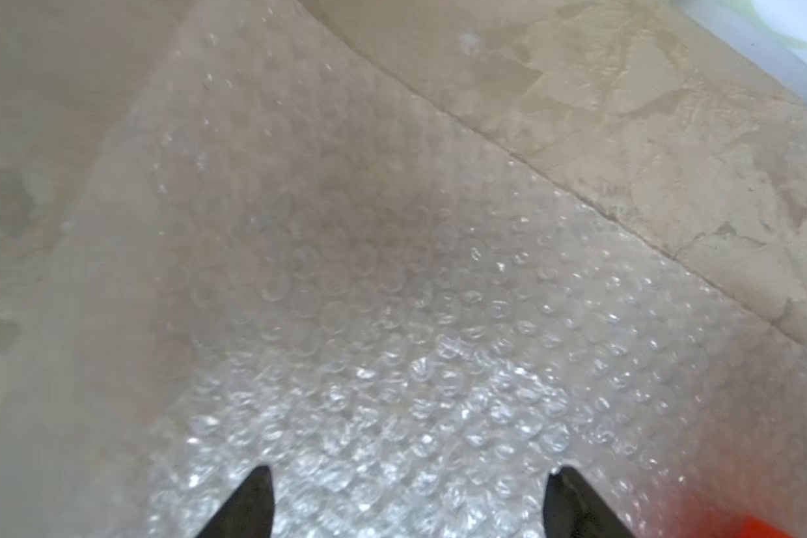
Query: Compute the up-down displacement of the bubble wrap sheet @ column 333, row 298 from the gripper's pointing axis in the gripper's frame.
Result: up by 0.5 inches
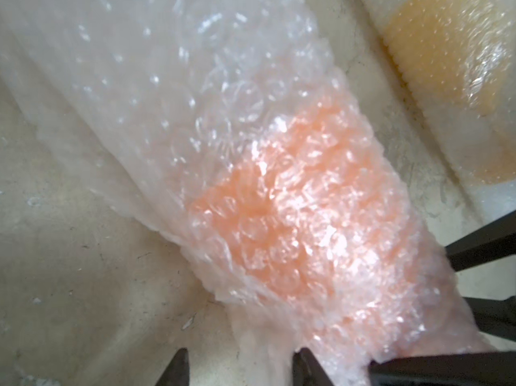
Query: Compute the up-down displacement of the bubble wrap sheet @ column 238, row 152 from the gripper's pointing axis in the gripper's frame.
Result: up by 2.5 inches
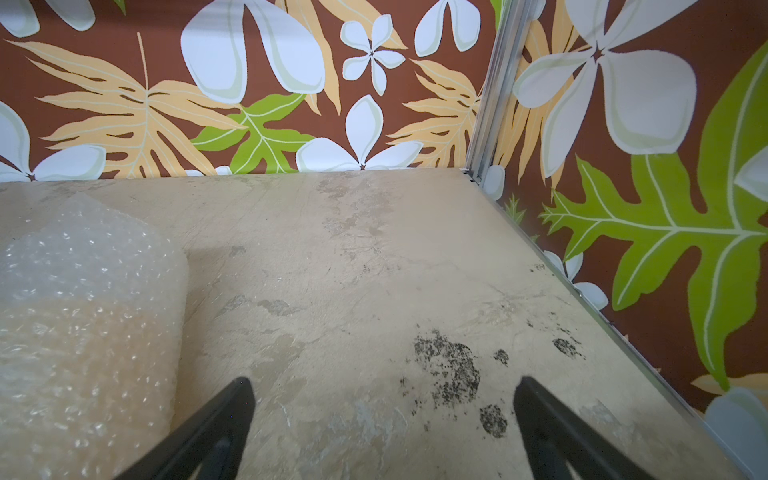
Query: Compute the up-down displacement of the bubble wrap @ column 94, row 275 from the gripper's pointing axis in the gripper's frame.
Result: up by 0.3 inches
